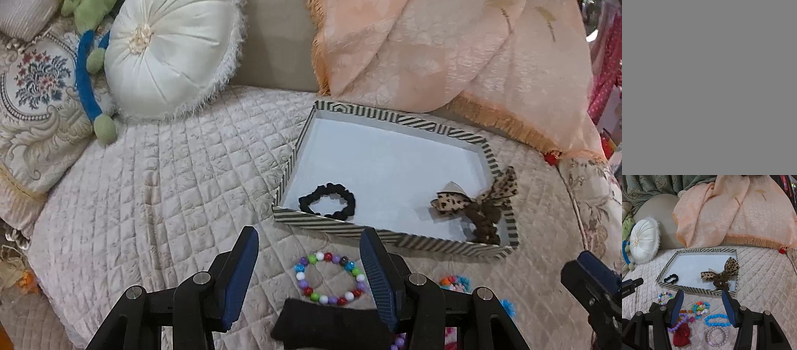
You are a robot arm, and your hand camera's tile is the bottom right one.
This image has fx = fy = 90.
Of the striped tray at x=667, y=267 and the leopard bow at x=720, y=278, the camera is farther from the striped tray.
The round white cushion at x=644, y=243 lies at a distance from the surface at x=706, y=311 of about 60.0 cm.
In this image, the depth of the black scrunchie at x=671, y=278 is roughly 36.2 cm.
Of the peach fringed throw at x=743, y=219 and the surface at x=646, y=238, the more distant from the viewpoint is the surface at x=646, y=238.
